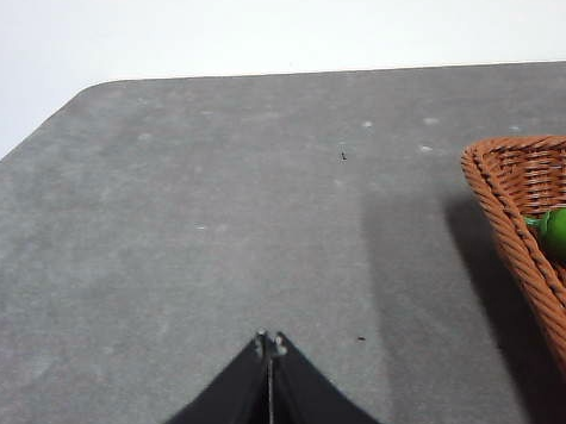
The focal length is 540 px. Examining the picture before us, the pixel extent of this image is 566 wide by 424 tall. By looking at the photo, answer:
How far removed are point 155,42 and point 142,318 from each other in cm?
50.5

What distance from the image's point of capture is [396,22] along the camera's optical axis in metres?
0.71

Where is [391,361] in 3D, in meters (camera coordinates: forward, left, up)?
(0.280, -0.056, -0.078)

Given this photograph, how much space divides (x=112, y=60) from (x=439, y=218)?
1.713 ft

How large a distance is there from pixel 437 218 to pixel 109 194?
268 mm

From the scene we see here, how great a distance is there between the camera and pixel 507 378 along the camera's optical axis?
267 mm

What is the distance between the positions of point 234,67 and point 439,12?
10.64 inches

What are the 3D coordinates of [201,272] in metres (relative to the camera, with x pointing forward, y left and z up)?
(0.355, 0.054, -0.040)

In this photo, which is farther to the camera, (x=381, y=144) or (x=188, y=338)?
(x=381, y=144)

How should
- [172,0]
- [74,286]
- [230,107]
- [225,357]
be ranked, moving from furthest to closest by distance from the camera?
1. [172,0]
2. [230,107]
3. [74,286]
4. [225,357]

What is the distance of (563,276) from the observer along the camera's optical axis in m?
0.32

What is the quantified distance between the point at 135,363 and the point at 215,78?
0.54m

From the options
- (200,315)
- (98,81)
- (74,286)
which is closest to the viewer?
(200,315)

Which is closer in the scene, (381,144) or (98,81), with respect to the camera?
(381,144)

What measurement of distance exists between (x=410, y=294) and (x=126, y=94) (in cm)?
52.1

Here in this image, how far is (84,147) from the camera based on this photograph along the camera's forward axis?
21.80 inches

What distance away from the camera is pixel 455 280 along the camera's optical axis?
33.6cm

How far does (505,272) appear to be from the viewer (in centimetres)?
34.1

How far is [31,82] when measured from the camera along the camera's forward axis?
75.3 cm

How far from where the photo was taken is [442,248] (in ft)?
1.21

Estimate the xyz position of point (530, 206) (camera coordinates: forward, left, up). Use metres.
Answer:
(0.369, -0.166, 0.003)

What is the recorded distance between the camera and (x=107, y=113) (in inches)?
25.67
